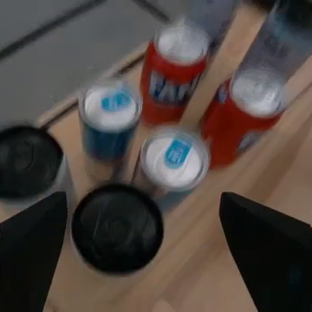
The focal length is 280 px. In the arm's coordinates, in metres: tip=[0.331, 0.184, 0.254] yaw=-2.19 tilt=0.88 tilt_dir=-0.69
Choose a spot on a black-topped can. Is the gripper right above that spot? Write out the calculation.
Black-topped can: at (114, 227)
Where the gripper would land: (133, 242)
Offset right in the picture ~ -0.011 m
Offset up in the picture ~ 0.008 m
Picture right, in the arm's axes = (cos(yaw), sin(yaw)) = (cos(-2.19), sin(-2.19)) = (-0.580, -0.814)
Picture up, in the arm's axes = (-sin(yaw), cos(yaw)) = (0.814, -0.580)
Move = offset right * picture right + offset up * picture up = -0.011 * (-0.580, -0.814) + 0.008 * (0.814, -0.580) = (0.013, 0.004) m
Target = tip + move = (0.331, 0.184) + (0.013, 0.004) = (0.344, 0.188) m
Distance to move = sqrt(0.013**2 + 0.004**2) = 0.014 m
Lined up (within 0.02 m)? 0.014 < 0.02, so yes
